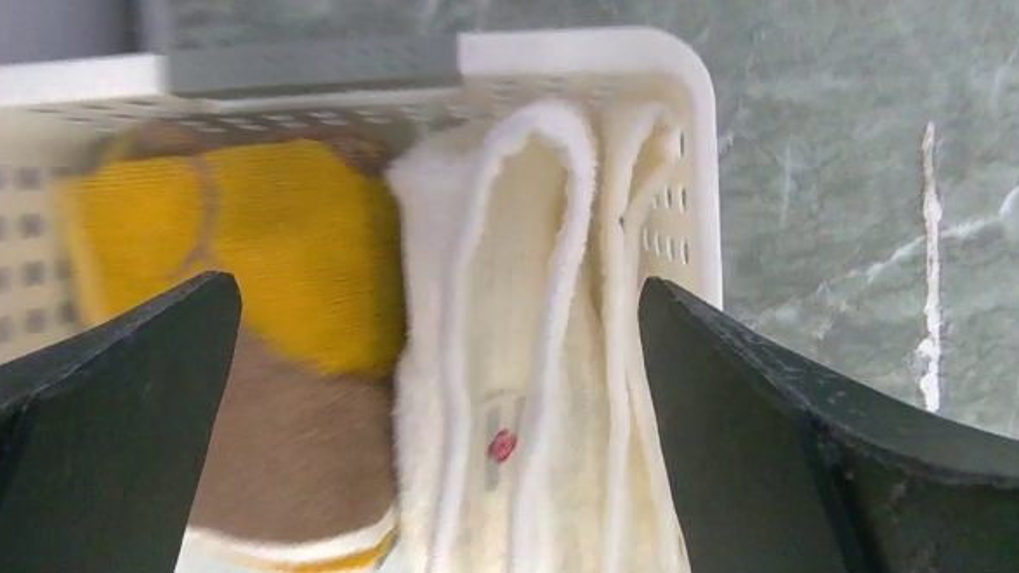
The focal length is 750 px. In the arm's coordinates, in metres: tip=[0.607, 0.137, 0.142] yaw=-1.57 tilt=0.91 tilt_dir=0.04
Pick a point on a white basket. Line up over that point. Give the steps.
White basket: at (568, 51)
Going straight down, the gripper lands at: (458, 268)
Offset right in the picture ≈ 0.029 m
Offset up in the picture ≈ 0.057 m
Picture right, in the arm's axes = (cos(yaw), sin(yaw)) = (cos(-1.57), sin(-1.57)) = (0.001, -1.000)
Picture up, in the arm's axes = (-sin(yaw), cos(yaw)) = (1.000, 0.001)
Move = offset right × picture right + offset up × picture up = 0.029 × (0.001, -1.000) + 0.057 × (1.000, 0.001) = (0.057, -0.029) m
Target = tip + move = (0.607, 0.137) + (0.057, -0.029) = (0.664, 0.108) m
Distance to move = √(0.057² + (-0.029)²) = 0.064 m
Already lined up (within 0.02 m)? 0.064 ≥ 0.02, so no
